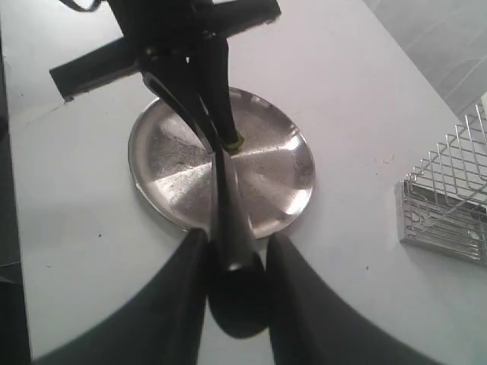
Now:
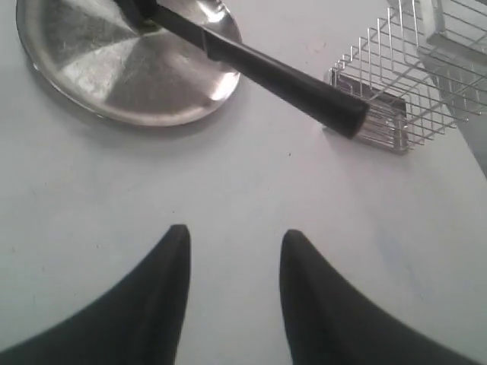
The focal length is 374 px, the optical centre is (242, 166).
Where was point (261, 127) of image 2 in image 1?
[335, 238]
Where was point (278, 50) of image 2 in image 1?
[348, 164]
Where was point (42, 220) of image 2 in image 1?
hidden
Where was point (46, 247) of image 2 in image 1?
hidden
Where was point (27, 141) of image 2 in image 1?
[128, 255]
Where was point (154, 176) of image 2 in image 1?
hidden
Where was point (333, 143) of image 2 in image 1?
[412, 255]
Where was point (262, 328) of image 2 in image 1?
out of view
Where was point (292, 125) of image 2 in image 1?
[367, 236]
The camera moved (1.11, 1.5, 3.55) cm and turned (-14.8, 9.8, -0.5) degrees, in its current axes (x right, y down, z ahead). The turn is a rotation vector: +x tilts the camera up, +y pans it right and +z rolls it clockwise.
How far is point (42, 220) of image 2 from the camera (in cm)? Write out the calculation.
Match in image 1: hidden, so can't triangulate
Estimated depth ≈ 35.3 cm
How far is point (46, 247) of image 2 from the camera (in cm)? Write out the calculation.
Match in image 1: hidden, so can't triangulate
Estimated depth ≈ 34.6 cm
